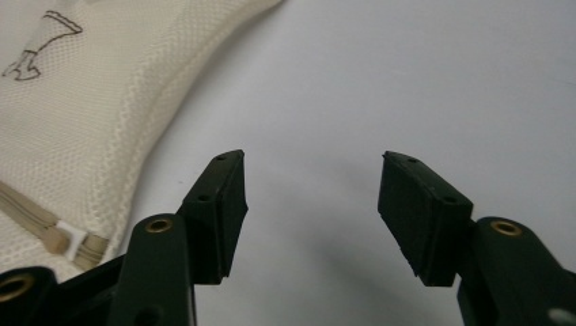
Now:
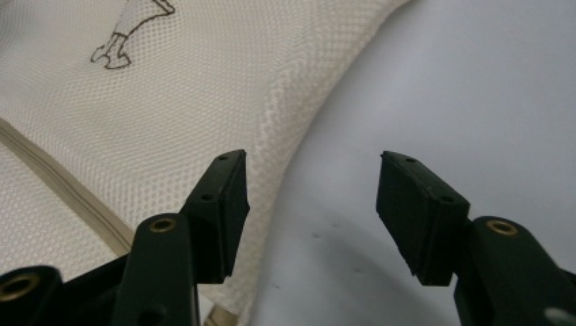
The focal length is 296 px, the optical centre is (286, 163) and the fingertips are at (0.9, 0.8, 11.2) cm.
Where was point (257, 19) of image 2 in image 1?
[146, 30]
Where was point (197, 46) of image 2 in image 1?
[100, 56]
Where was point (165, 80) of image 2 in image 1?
[70, 85]
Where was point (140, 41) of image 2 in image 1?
[49, 56]
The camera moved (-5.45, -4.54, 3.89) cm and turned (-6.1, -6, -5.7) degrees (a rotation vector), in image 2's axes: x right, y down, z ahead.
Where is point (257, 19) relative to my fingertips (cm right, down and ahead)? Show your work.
Match in image 1: (146, 30)
Lens distortion: small
With the camera's turn undone = (146, 30) rotated by (6.1, 6, 5.7) degrees = (191, -16)
Disparity in x = 191 - 257 = -66 px
Pixels from centre = 191 - 286 = -95 px
Depth = (focal length * move right - pixels from centre * move ahead) / disparity = (296 * (-5.45) - (-95) * 3.89) / (-66) = (-1613.2 - (-369.55)) / (-66) = -1243.65 / (-66) = 18.8 cm
Right of the camera = (x - centre x) * depth / focal length = (257 - 286) * 18.8 / 296 = -1.8 cm
Down from the camera = (y - centre y) * depth / focal length = (19 - 163) * 18.8 / 296 = -9.1 cm
From the fingertips = (right, down, depth) - fingertips = (-1.8, -9.1, 18.8) - (0.9, 0.8, 11.2) = (-2.7, -9.9, 7.6) cm
Is that point where the fingertips would close? no
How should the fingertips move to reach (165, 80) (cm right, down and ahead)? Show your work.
Match in image 1: (70, 85)
Lens distortion: small
With the camera's turn undone = (70, 85) rotated by (6.1, 6, 5.7) degrees = (117, 37)
Disparity in x = 117 - 165 = -48 px
Pixels from centre = 117 - 286 = -169 px
Depth = (focal length * move right - pixels from centre * move ahead) / disparity = (296 * (-5.45) - (-169) * 3.89) / (-48) = (-1613.2 - (-657.41)) / (-48) = -955.79 / (-48) = 19.9 cm
Right of the camera = (x - centre x) * depth / focal length = (165 - 286) * 19.9 / 296 = -8.1 cm
Down from the camera = (y - centre y) * depth / focal length = (80 - 163) * 19.9 / 296 = -5.6 cm
From the fingertips = (right, down, depth) - fingertips = (-8.1, -5.6, 19.9) - (0.9, 0.8, 11.2) = (-9.0, -6.4, 8.7) cm
Is that point where the fingertips would close? no
